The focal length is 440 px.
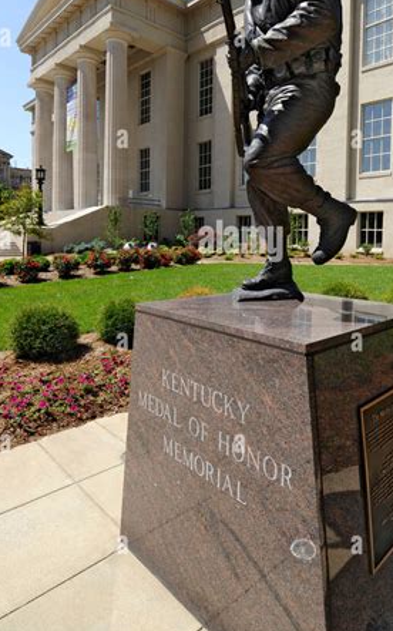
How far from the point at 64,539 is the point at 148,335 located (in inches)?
67.4

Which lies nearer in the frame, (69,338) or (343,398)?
(343,398)

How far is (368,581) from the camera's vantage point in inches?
93.2

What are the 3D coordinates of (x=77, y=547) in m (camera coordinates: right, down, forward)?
(-0.85, 1.68, 3.51)

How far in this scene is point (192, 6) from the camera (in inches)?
1210

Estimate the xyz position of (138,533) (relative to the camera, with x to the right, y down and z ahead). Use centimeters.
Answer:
(-40, 156, 340)

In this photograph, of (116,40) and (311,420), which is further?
(116,40)

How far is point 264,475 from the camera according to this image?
2.40 metres

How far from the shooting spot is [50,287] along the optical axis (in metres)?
14.8

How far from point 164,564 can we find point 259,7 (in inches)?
167

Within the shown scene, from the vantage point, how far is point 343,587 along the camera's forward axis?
2227mm

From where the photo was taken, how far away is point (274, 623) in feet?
7.90

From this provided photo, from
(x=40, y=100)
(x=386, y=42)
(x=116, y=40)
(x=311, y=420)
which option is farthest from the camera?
(x=40, y=100)

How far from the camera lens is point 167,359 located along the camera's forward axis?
306 cm

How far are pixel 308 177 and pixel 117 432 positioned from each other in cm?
357

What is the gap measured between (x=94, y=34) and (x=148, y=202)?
12324 mm

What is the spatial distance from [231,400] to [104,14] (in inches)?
1373

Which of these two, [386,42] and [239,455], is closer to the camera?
[239,455]

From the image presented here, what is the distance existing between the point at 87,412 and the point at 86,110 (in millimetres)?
32679

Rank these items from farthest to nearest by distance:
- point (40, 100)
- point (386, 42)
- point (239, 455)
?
1. point (40, 100)
2. point (386, 42)
3. point (239, 455)

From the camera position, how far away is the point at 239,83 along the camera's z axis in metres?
3.68

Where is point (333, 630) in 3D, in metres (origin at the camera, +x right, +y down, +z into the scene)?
(0.66, 1.48, 2.17)

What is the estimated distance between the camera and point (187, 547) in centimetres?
297
